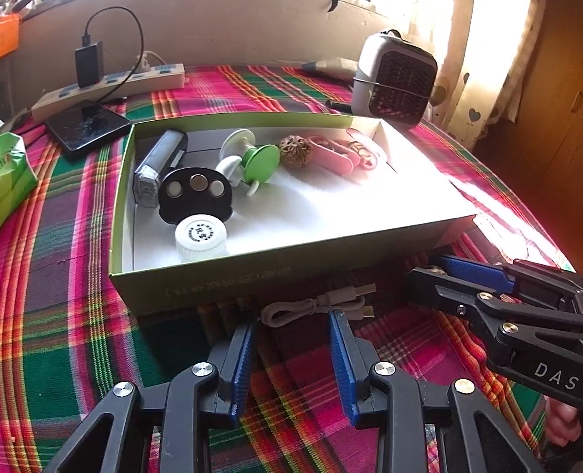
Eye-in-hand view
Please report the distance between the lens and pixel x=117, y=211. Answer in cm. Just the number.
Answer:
11.4
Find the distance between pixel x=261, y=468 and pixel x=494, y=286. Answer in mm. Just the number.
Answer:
158
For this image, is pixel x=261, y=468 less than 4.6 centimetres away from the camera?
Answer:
Nope.
